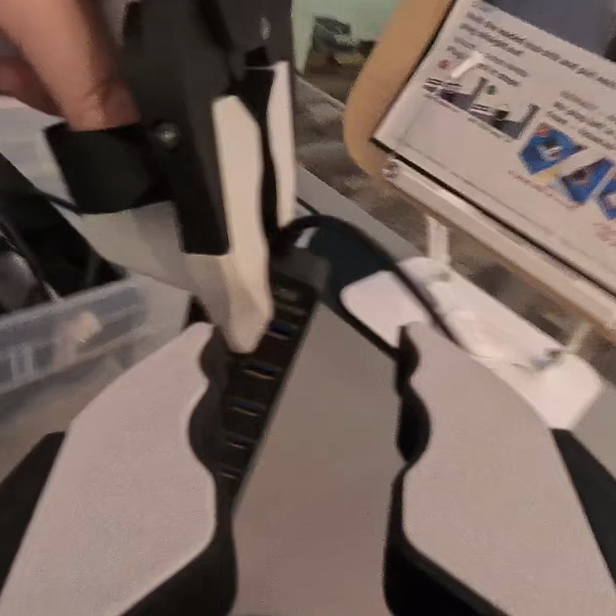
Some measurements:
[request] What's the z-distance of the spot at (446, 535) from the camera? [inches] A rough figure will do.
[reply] 3 inches.
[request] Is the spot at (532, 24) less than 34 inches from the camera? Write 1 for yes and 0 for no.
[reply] 1
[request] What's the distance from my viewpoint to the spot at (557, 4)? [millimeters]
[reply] 358 millimeters.
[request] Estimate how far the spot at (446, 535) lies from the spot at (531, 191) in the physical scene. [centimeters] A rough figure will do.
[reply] 34 centimeters.
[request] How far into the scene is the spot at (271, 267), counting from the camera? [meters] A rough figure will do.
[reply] 0.19 meters.
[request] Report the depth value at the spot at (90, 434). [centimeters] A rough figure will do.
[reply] 9 centimeters.
